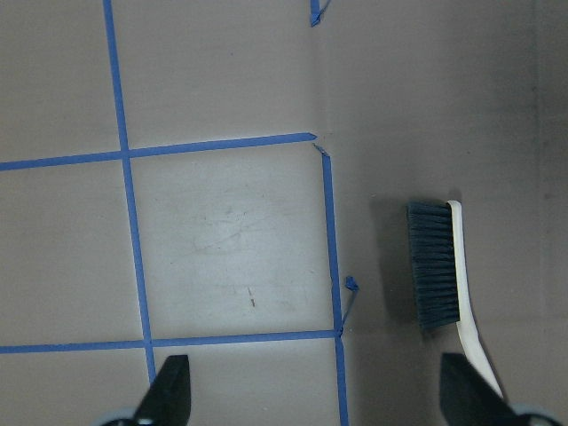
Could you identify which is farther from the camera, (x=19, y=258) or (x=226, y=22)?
(x=19, y=258)

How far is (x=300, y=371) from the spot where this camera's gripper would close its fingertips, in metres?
0.38

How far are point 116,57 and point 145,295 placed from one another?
290 mm

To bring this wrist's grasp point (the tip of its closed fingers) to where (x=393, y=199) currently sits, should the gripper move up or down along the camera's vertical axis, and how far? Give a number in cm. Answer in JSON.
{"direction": "up", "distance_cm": 7.6}

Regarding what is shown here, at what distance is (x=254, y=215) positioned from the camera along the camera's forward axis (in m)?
0.49

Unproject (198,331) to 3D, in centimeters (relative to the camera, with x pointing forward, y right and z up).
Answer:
(51.4, -11.0, -14.6)

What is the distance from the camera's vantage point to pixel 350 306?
49.6cm

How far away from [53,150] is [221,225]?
0.23 m

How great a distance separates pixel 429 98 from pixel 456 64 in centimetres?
4.7

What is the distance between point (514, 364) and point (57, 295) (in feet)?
1.87

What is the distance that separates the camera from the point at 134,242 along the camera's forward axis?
1.666ft

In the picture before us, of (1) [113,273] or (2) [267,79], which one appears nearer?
(2) [267,79]

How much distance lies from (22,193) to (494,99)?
57.2 centimetres

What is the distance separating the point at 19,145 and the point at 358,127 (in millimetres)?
413

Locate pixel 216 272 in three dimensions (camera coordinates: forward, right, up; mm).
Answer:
(504, -86, -71)

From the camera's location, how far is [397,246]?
486 mm

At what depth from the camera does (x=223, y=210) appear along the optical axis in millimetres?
495

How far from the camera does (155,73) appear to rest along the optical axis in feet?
1.59

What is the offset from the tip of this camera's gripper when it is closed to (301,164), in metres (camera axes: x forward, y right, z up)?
(0.322, 0.005, 0.116)

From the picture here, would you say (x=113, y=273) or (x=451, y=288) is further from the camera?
(x=113, y=273)

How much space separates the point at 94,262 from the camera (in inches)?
20.27

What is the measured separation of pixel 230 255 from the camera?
50.0cm

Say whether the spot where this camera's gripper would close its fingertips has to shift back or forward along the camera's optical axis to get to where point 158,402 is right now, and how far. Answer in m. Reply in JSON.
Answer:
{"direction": "back", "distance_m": 0.046}

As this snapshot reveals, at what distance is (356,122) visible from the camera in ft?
1.55

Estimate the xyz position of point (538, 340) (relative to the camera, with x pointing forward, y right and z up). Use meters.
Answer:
(0.484, 0.297, -0.148)
